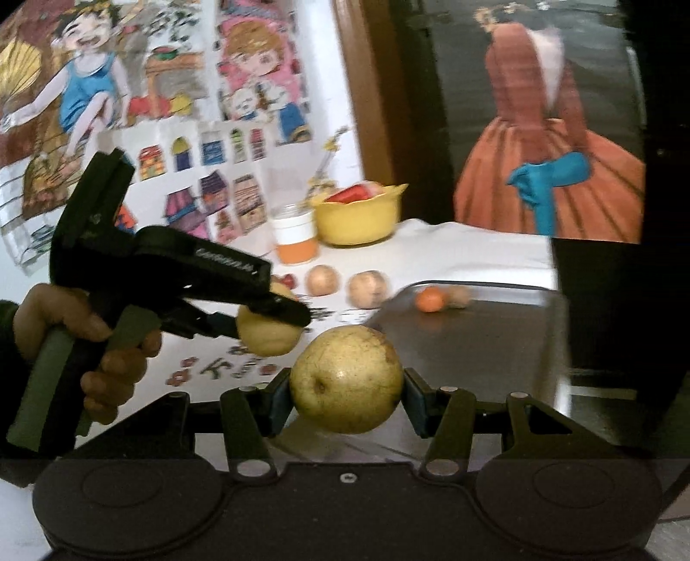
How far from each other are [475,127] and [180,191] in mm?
758

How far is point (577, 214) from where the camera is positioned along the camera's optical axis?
72.1 centimetres

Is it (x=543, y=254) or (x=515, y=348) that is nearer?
(x=515, y=348)

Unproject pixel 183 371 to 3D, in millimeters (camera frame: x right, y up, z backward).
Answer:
(-185, -83, -322)

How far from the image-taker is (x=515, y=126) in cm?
70.0

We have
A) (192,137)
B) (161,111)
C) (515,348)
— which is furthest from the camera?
(192,137)

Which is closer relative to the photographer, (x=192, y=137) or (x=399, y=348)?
(x=399, y=348)

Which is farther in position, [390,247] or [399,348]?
[390,247]

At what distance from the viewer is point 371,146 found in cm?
70.8

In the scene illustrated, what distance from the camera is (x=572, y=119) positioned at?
1.995 feet

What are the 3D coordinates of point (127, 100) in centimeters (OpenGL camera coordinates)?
(-31.1, 27.8, -31.0)

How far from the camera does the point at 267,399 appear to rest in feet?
0.322

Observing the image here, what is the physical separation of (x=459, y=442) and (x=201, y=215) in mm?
488

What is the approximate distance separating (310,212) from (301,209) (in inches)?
0.91

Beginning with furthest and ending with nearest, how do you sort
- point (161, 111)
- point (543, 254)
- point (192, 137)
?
1. point (543, 254)
2. point (192, 137)
3. point (161, 111)

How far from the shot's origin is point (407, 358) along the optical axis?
29.4 centimetres

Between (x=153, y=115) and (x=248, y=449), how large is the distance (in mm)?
494

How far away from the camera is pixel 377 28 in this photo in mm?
607

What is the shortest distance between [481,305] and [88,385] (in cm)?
37.1

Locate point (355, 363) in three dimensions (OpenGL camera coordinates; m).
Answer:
(0.002, -0.022, -0.108)

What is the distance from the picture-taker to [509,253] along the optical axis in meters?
0.498

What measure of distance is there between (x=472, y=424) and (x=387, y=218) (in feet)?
1.886

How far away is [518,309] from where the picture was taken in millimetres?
326
